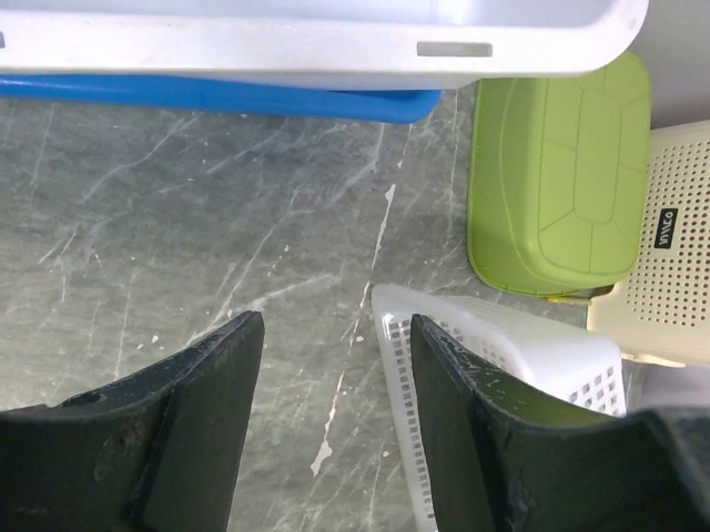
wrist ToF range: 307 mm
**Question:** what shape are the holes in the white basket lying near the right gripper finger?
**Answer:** Small and roughly square

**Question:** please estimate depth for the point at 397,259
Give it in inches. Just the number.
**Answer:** 19.5

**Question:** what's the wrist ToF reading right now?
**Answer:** The wrist ToF reads 307 mm.

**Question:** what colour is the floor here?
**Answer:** The floor is grey with whitish veins.

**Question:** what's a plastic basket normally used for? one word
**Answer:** Storage

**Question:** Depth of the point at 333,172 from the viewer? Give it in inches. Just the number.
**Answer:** 17.8

